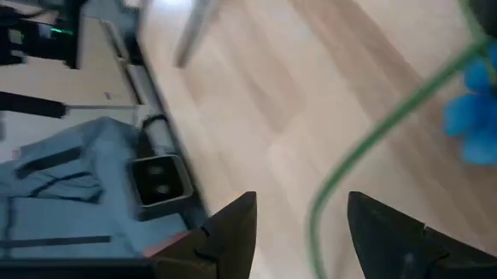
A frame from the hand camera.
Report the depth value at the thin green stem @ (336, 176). 13.4 cm
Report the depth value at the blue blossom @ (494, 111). 8.3 cm
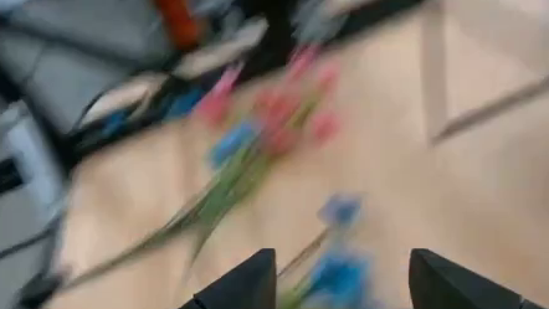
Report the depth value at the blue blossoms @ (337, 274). 31.5 cm
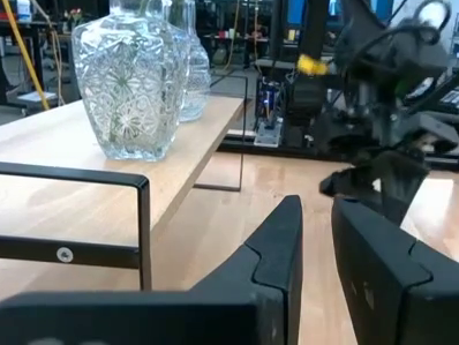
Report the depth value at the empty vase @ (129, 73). 24.7 cm
